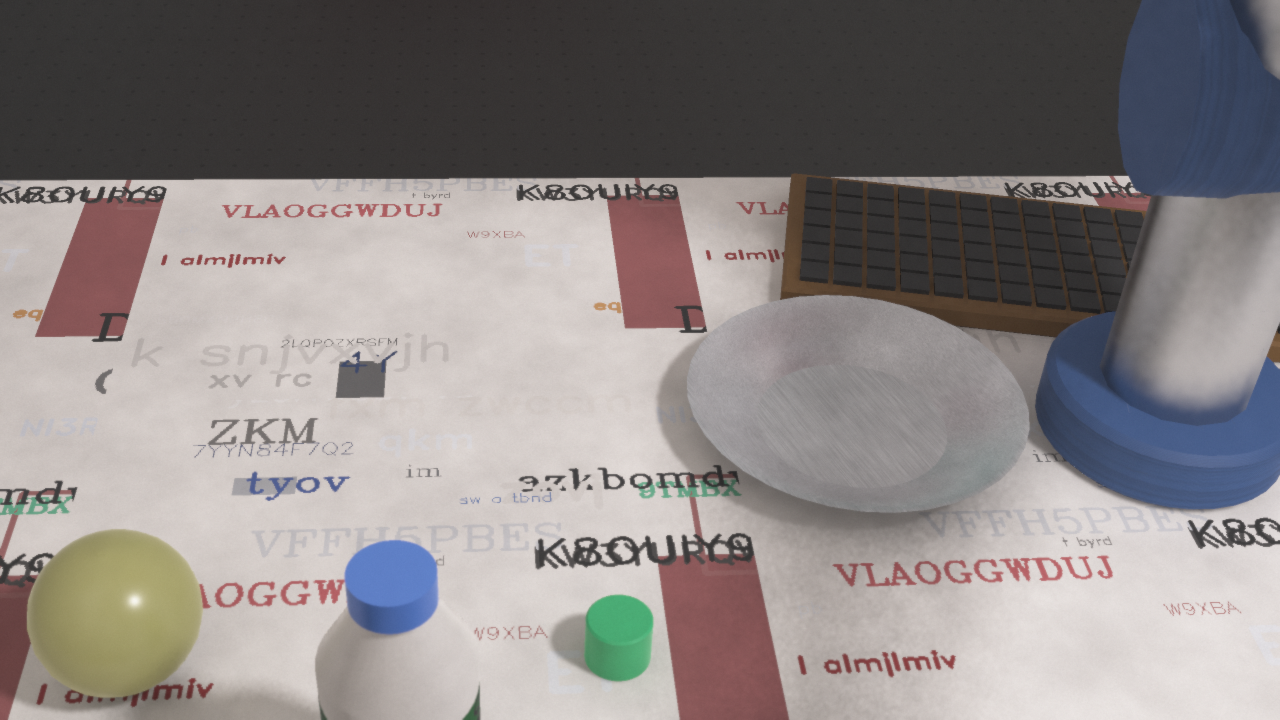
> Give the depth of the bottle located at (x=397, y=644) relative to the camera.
roughly 19.1 inches
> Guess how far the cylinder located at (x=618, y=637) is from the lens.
roughly 24.2 inches
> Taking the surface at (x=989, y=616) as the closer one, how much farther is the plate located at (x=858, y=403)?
roughly 4.3 inches
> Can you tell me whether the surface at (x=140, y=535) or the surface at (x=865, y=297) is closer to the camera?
the surface at (x=140, y=535)
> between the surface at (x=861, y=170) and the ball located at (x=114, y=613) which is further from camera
the surface at (x=861, y=170)
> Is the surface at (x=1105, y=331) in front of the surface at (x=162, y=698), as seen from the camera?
no
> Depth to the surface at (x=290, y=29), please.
roughly 122.1 inches
